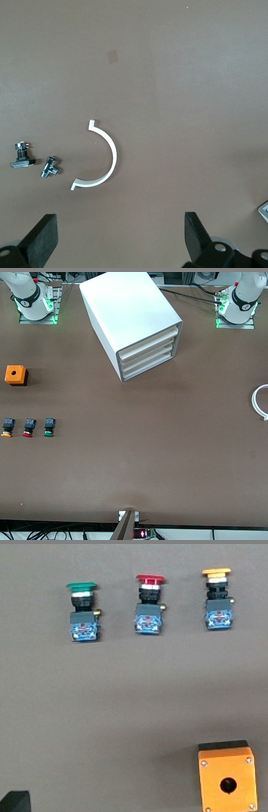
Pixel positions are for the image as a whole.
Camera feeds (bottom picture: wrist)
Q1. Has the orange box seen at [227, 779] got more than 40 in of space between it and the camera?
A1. no

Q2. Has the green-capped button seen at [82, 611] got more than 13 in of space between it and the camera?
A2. yes

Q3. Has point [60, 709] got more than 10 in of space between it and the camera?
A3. yes

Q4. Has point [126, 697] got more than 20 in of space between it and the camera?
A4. yes

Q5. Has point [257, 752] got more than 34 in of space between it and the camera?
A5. no

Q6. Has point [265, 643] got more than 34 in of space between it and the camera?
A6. no

